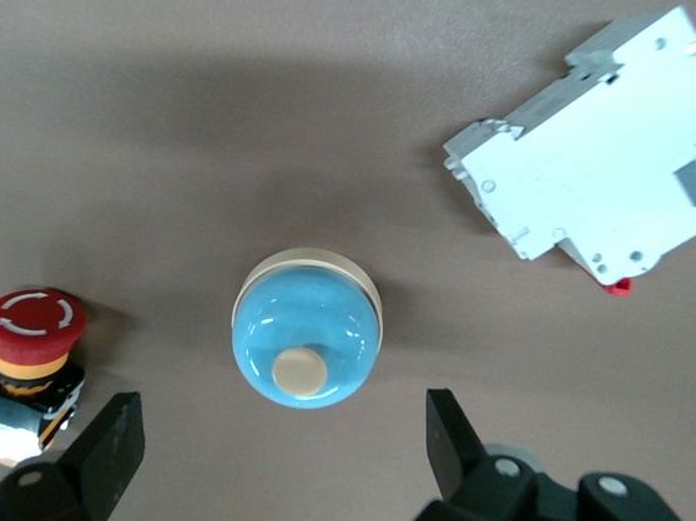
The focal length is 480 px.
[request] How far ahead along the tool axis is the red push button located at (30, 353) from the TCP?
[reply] Around 27 millimetres.
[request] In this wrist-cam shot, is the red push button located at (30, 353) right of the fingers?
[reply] No.
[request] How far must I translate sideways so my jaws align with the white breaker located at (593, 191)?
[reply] Right: 99 millimetres.
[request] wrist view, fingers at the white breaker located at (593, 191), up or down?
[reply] Up.
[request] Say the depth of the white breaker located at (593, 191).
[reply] Around 152 millimetres.
